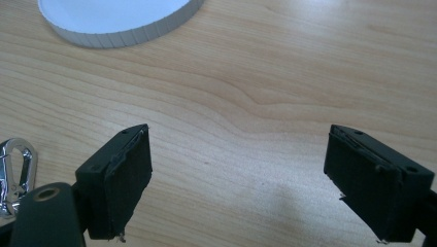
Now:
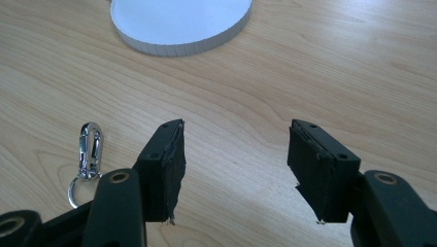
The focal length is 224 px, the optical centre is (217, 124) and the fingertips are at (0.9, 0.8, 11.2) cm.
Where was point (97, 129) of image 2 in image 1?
[25, 146]
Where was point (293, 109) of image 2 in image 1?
[267, 90]
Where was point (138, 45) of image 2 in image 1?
[76, 38]
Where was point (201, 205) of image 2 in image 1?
[168, 222]
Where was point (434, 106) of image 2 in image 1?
[420, 67]
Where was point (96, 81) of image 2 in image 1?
[26, 87]
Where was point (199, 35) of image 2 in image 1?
[148, 18]
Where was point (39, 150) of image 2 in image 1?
out of view
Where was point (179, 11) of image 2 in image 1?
out of view
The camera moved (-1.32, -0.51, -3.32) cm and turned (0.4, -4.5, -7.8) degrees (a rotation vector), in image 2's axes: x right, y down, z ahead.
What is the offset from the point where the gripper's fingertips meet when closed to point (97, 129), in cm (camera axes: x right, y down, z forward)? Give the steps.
Same point in image 1: (25, 146)
Lens distortion: small
Without the rotation = (25, 146) rotated by (-0.4, 4.5, 7.8) degrees = (52, 123)
Parallax in x = 52 − 97 = -45 px
Pixels from centre = 52 − 217 = -165 px
Depth = (focal length × move right − pixels from centre × move ahead) / parallax = (224 × (-1.32) − (-165) × (-3.32)) / (-45) = (-295.68 − 547.8) / (-45) = -843.48 / (-45) = 18.7 cm
Right of the camera = (x − centre x) × depth / focal length = (97 − 217) × 18.7 / 224 = -10.0 cm
Down from the camera = (y − centre y) × depth / focal length = (129 − 124) × 18.7 / 224 = 0.4 cm
From the fingertips = (right, down, depth) − fingertips = (-10.0, 0.4, 18.7) − (0.9, 0.8, 11.2) = (-10.9, -0.4, 7.5) cm
If I closed now, would that point be between the fingertips? no
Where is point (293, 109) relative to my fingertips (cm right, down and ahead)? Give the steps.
Same point in image 1: (267, 90)
Lens distortion: small
Without the rotation = (267, 90) rotated by (-0.4, 4.5, 7.8) degrees = (290, 99)
Parallax in y = 99 − 109 = -10 px
Pixels from centre = 99 − 124 = -25 px
Depth = (focal length × move down − pixels from centre × move ahead) / parallax = (224 × (-0.51) − (-25) × (-3.32)) / (-10) = (-114.24 − 83) / (-10) = -197.24 / (-10) = 19.7 cm
Right of the camera = (x − centre x) × depth / focal length = (293 − 217) × 19.7 / 224 = 6.7 cm
Down from the camera = (y − centre y) × depth / focal length = (109 − 124) × 19.7 / 224 = -1.3 cm
From the fingertips = (right, down, depth) − fingertips = (6.7, -1.3, 19.7) − (0.9, 0.8, 11.2) = (5.8, -2.1, 8.5) cm
If I closed now, would that point be between the fingertips? no
